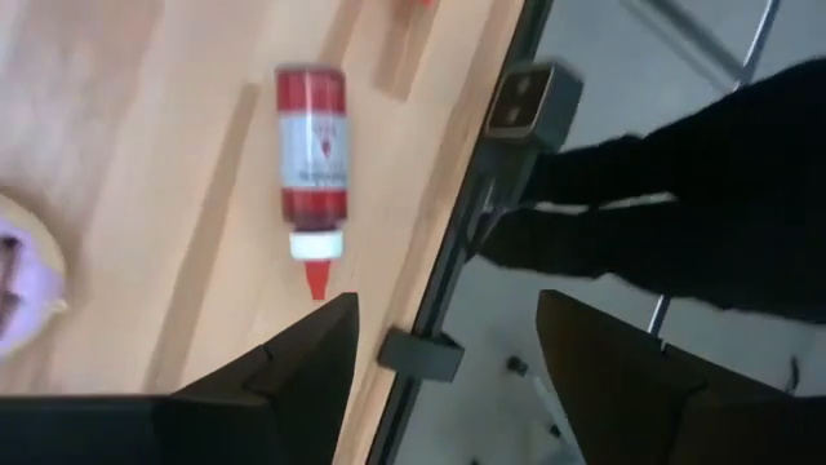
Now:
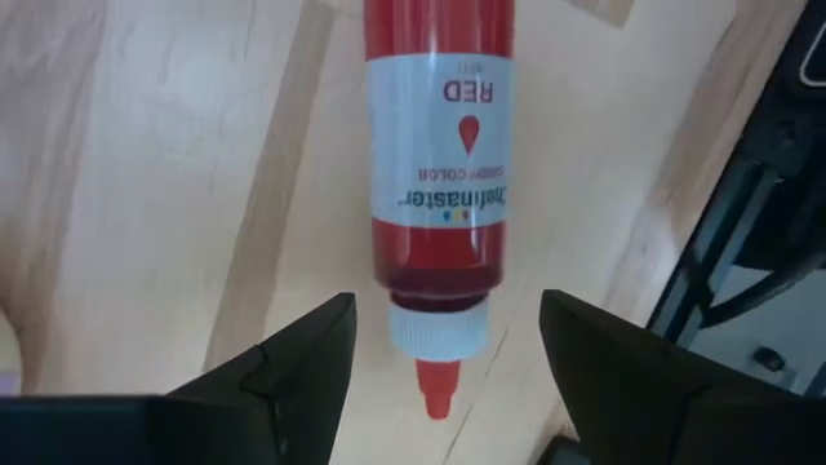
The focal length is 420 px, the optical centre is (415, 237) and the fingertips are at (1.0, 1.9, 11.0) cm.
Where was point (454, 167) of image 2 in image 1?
[321, 162]
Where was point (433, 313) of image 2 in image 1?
[313, 232]
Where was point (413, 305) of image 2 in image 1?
[303, 229]
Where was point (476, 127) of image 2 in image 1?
[329, 145]
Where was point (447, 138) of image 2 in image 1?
[316, 149]
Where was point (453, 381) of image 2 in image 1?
[326, 276]
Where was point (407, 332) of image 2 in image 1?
[299, 244]
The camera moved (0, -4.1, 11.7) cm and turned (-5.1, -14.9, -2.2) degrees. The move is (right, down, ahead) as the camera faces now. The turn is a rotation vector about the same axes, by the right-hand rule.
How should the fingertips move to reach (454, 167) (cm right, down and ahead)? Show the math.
Same point in image 1: (321, 162)
Lens distortion: small
With the camera's turn undone = (321, 162) rotated by (5.1, 14.9, 2.2) degrees = (435, 123)
Shift in y = 123 − 167 = -44 px
Pixels from centre = 123 − 237 = -114 px
Depth = (focal length × move down − pixels from centre × move ahead) / shift = (420 × (-4.1) − (-114) × 11.7) / (-44) = (-1722 − (-1333.8)) / (-44) = -388.2 / (-44) = 8.8 cm
Right of the camera = (x − centre x) × depth / focal length = (454 − 415) × 8.8 / 420 = 0.8 cm
Down from the camera = (y − centre y) × depth / focal length = (167 − 237) × 8.8 / 420 = -1.5 cm
Offset = (right, down, depth) − fingertips = (0.8, -1.5, 8.8) − (1.0, 1.9, 11.0) = (-0.2, -3.4, -2.2) cm
Between the fingers? no
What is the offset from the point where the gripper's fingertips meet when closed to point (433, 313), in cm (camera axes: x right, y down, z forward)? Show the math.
Same point in image 1: (313, 232)
Lens distortion: small
With the camera's turn undone = (313, 232) rotated by (5.1, 14.9, 2.2) degrees = (425, 193)
Shift in y = 193 − 313 = -120 px
Pixels from centre = 193 − 237 = -44 px
Depth = (focal length × move down − pixels from centre × move ahead) / shift = (420 × (-4.1) − (-44) × 11.7) / (-120) = (-1722 − (-514.8)) / (-120) = -1207.2 / (-120) = 10.1 cm
Right of the camera = (x − centre x) × depth / focal length = (433 − 415) × 10.1 / 420 = 0.4 cm
Down from the camera = (y − centre y) × depth / focal length = (313 − 237) × 10.1 / 420 = 1.8 cm
Offset = (right, down, depth) − fingertips = (0.4, 1.8, 10.1) − (1.0, 1.9, 11.0) = (-0.6, -0.1, -0.9) cm
Between the fingers? yes
